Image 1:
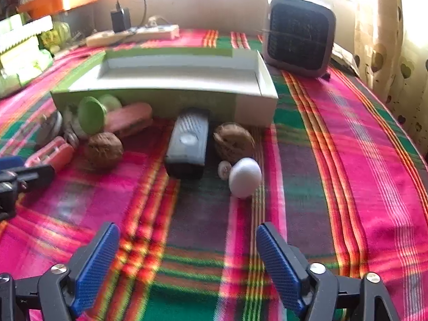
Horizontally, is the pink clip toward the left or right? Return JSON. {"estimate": "left"}
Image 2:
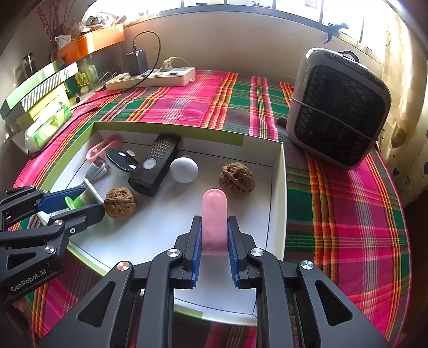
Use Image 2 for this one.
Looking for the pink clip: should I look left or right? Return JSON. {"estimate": "left"}
